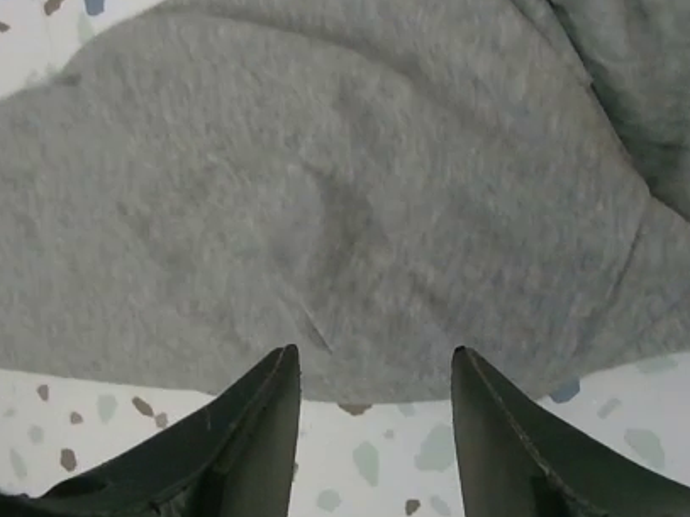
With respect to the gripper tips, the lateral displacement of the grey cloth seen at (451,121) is 0.9 inches right.
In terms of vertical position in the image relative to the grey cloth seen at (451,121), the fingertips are further down.
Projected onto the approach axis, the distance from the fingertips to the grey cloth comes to 3.6 inches.
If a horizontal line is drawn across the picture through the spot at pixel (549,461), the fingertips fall above it.
